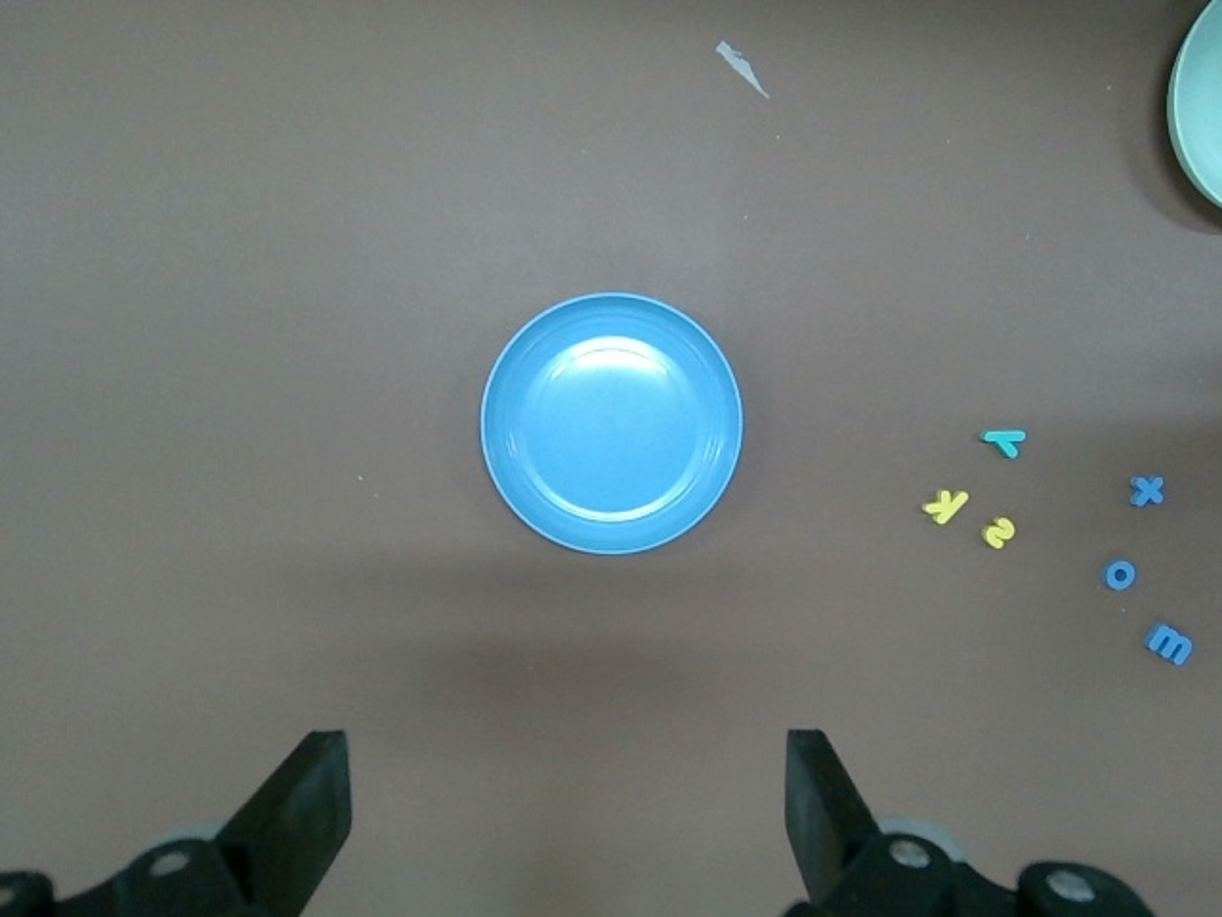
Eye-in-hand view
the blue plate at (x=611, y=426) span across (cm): 19.9
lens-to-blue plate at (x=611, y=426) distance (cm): 57.6
